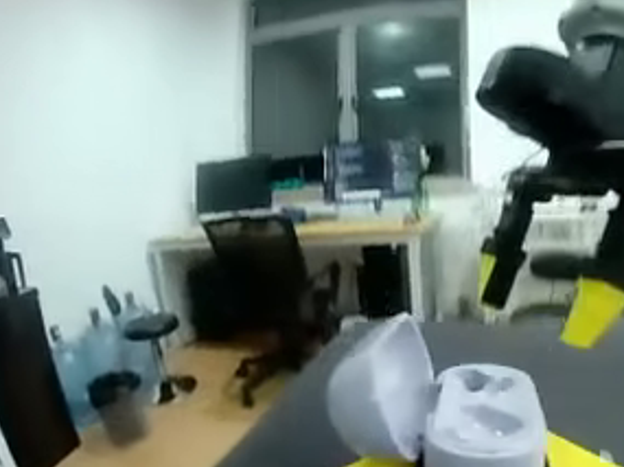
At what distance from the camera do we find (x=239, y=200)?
2.909 meters

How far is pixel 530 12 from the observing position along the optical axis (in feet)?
8.060

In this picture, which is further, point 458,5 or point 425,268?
point 458,5

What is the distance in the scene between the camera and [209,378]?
243.2cm

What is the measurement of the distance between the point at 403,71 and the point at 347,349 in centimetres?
271.2

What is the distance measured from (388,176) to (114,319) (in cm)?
166.7

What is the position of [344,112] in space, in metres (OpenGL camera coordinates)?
(0.200, 0.843, -3.194)

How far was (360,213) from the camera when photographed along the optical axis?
8.648 ft

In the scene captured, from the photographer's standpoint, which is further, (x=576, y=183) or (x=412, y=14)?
(x=412, y=14)

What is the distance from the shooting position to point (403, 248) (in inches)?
91.09

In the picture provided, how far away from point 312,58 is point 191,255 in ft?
5.304

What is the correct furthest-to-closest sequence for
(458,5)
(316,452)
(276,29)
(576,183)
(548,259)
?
(276,29), (458,5), (548,259), (316,452), (576,183)

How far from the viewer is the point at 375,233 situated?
2.165 metres

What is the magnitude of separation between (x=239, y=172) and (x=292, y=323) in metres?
1.219

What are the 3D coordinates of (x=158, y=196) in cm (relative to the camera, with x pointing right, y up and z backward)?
(-101.2, 24.1, -287.4)

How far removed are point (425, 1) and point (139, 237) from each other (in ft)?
7.826

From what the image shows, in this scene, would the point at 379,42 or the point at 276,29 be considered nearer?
the point at 379,42

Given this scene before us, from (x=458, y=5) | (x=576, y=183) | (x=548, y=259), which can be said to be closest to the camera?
(x=576, y=183)

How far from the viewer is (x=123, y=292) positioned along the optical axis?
256.3 cm

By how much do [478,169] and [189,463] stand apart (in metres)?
2.308

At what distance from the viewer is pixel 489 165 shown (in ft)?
8.874

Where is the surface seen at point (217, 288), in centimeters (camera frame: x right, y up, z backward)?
(-65.7, -35.3, -310.1)

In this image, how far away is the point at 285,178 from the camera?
11.248ft
